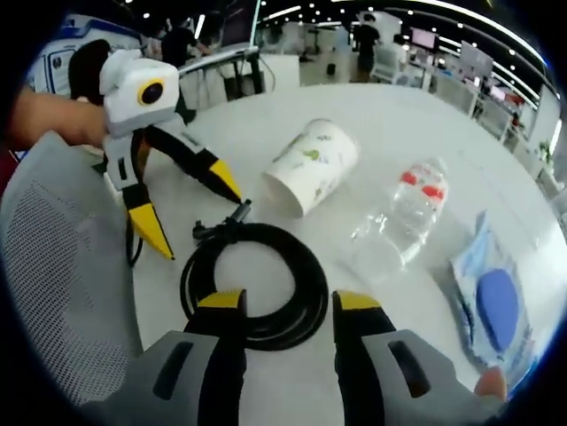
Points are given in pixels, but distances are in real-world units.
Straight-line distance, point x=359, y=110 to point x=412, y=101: 0.330 meters.
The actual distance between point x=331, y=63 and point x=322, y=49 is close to 0.574 meters.
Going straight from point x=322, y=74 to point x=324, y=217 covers 4.886 meters.
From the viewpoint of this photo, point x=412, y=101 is 0.466 meters away.
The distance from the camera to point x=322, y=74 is 3.679 meters.
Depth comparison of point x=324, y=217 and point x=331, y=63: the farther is point x=331, y=63.
